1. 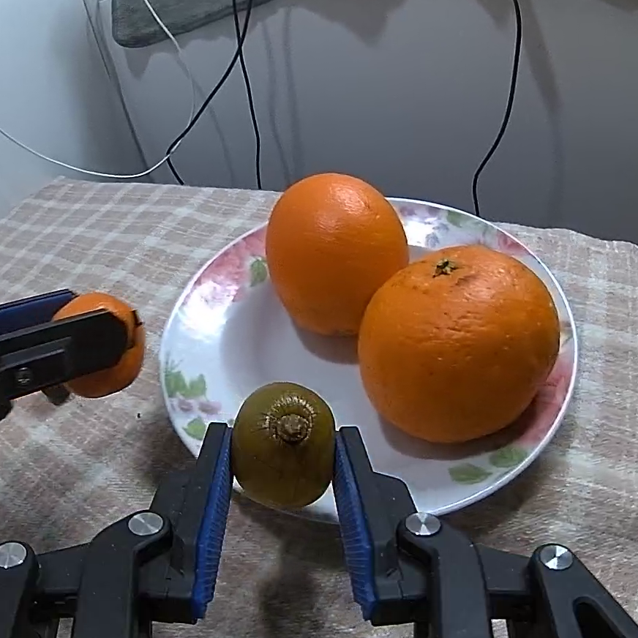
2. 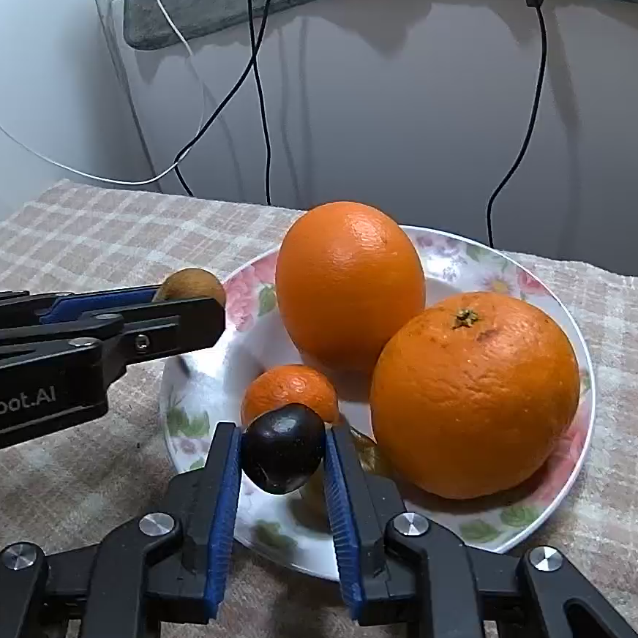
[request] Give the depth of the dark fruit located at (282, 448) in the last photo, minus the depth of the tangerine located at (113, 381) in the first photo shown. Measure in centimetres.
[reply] -3.4 cm
